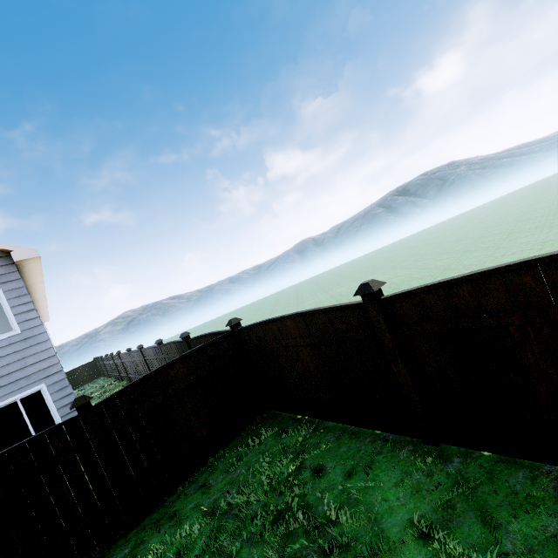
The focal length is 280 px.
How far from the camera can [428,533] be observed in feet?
8.64

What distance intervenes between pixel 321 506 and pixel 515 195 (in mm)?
47186

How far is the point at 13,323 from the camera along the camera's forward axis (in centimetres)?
802

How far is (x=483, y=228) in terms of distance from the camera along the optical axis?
21.0 metres

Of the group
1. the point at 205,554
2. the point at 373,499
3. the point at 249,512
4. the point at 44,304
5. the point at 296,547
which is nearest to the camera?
the point at 296,547

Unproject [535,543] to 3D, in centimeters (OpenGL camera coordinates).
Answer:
(206, -213, -224)

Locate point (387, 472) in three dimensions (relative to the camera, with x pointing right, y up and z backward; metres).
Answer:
(1.35, -2.40, -3.47)

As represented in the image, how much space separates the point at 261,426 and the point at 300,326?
103 inches

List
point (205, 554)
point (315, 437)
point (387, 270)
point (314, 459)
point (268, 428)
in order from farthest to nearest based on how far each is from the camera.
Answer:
point (387, 270)
point (268, 428)
point (315, 437)
point (314, 459)
point (205, 554)

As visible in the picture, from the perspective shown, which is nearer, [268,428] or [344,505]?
[344,505]

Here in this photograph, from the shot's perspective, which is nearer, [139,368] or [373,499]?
[373,499]

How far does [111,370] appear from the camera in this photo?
76.0ft

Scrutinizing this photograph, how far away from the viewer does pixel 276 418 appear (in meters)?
5.88

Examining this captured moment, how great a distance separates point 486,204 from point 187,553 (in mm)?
54171

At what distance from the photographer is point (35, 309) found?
8.38 m

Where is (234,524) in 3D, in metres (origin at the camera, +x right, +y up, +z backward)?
(-0.59, -3.24, -3.68)

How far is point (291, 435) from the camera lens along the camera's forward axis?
507cm

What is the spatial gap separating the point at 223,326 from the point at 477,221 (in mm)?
27908

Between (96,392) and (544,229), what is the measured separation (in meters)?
28.1

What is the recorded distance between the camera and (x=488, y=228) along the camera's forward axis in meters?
20.0

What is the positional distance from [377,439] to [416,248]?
26182mm

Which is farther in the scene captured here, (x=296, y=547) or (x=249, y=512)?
(x=249, y=512)

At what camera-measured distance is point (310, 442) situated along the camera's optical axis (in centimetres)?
466
